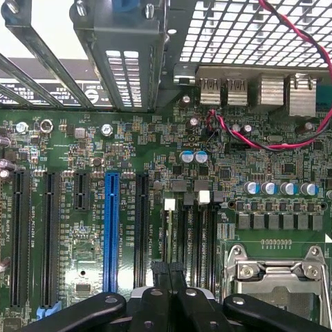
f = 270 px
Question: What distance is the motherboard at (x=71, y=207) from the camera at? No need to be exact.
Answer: 7 in.

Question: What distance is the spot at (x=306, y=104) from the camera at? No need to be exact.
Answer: 7 in.

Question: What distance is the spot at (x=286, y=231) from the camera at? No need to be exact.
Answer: 8 in.

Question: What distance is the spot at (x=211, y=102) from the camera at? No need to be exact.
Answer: 7 in.

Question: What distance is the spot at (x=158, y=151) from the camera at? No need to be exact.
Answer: 8 in.

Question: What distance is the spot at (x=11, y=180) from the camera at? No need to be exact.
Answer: 7 in.

